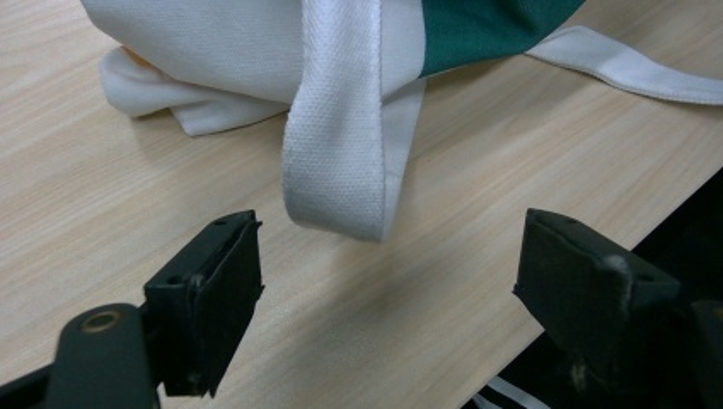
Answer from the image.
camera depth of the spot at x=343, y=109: 80 millimetres
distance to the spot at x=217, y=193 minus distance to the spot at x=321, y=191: 73 millimetres
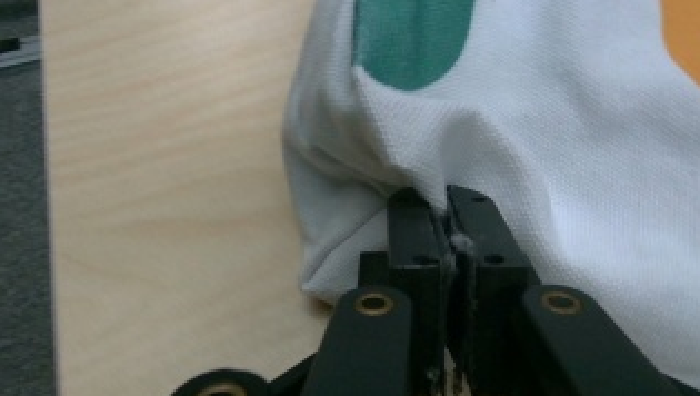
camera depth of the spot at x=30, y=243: 989 millimetres
